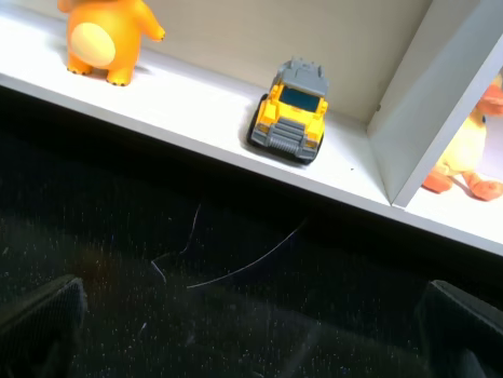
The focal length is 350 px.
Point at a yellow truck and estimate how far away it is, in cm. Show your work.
Pixel: (287, 123)
Edge pixels: (263, 97), (323, 118)
Span in pixels = √((323 - 263)² + (118 - 97)²) = 64 px
Physical span ≈ 5.5 cm
Depth = focal length · physical span / span in pixels = 350 · 5.5 / 64 = 30.1 cm
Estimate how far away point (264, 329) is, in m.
0.27
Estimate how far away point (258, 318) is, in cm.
28.2
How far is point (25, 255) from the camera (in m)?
0.27
